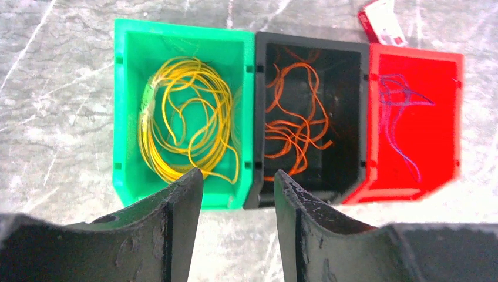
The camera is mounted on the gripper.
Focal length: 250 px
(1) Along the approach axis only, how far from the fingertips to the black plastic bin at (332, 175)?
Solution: Around 8.3 cm to go.
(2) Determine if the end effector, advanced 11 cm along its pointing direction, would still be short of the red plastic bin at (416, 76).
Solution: yes
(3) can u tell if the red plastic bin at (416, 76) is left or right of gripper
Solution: Right.
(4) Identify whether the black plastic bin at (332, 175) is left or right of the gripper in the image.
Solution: That's right.
